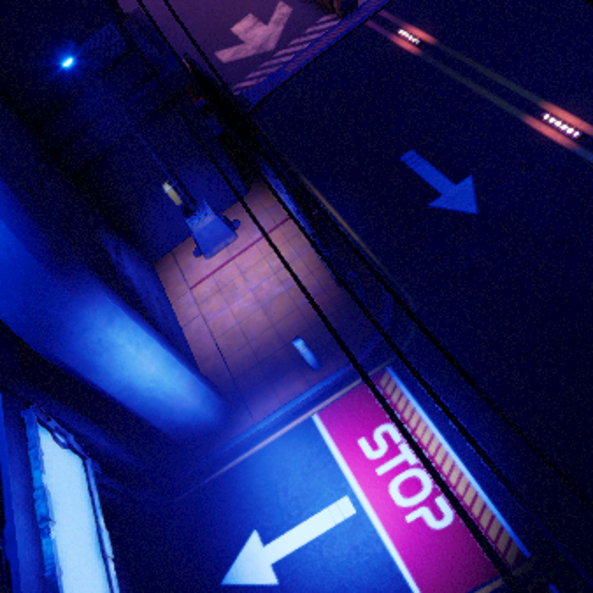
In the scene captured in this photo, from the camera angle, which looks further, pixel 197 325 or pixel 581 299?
pixel 197 325

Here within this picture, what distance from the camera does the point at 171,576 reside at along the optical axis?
10.3 metres

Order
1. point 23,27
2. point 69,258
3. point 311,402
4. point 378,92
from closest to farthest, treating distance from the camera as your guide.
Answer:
point 69,258
point 311,402
point 23,27
point 378,92

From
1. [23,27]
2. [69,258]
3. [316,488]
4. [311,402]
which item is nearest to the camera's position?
[69,258]

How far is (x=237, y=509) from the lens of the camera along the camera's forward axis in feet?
35.1

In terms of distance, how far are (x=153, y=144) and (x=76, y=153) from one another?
1.90 m

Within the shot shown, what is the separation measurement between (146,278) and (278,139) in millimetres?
6162

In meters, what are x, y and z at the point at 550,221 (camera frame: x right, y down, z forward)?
(4.97, -1.34, 11.97)

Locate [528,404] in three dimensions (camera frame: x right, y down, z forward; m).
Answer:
(3.98, 1.93, 9.81)

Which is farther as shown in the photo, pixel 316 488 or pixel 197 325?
pixel 197 325

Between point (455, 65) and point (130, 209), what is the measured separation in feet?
30.2

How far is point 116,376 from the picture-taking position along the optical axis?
9646 mm

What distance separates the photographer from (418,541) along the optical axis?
905 cm

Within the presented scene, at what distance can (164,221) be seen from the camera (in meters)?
15.7

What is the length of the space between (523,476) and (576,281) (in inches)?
154

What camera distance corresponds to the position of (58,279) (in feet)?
27.7

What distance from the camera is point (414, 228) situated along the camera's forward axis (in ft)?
43.7

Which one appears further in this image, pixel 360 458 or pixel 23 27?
pixel 23 27

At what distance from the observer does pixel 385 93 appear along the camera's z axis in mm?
16712

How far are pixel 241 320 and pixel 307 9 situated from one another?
42.5 ft

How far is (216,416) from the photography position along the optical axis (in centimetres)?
1153

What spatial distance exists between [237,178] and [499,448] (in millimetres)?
9978

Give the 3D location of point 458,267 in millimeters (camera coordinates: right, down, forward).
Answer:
(3307, -478, 12179)
